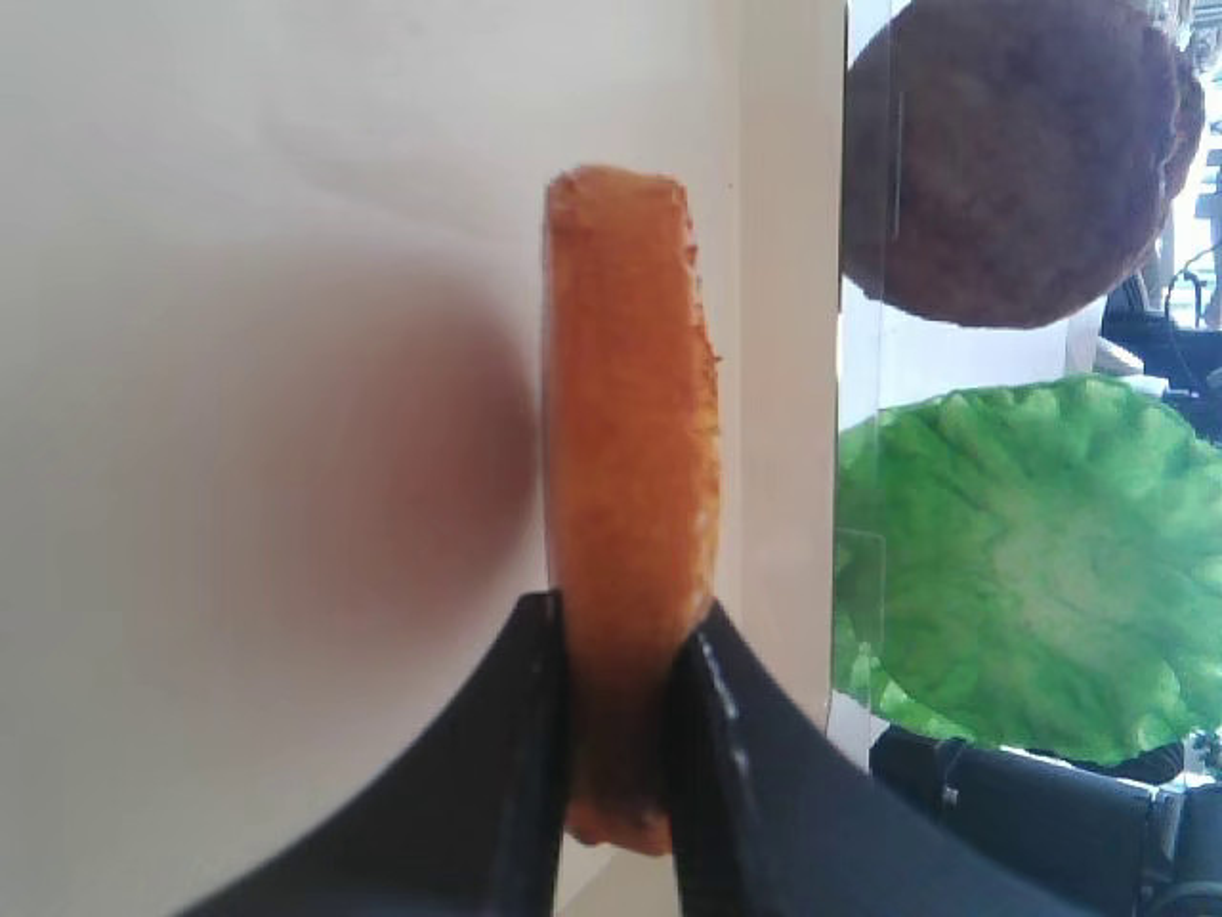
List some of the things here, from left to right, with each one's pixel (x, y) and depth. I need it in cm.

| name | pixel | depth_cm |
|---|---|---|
| brown toy meat patty | [1009, 163] | 23.2 |
| green toy lettuce | [1037, 566] | 27.6 |

